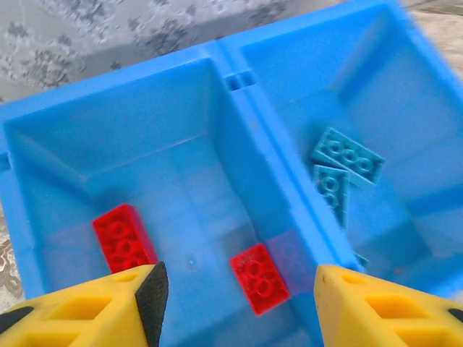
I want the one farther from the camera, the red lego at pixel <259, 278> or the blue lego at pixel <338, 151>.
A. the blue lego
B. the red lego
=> A.
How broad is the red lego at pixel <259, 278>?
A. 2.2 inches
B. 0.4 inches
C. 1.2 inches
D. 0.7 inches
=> C.
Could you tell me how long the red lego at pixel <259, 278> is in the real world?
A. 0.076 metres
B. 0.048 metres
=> B.
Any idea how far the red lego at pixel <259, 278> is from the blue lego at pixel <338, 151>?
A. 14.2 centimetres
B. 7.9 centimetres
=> A.
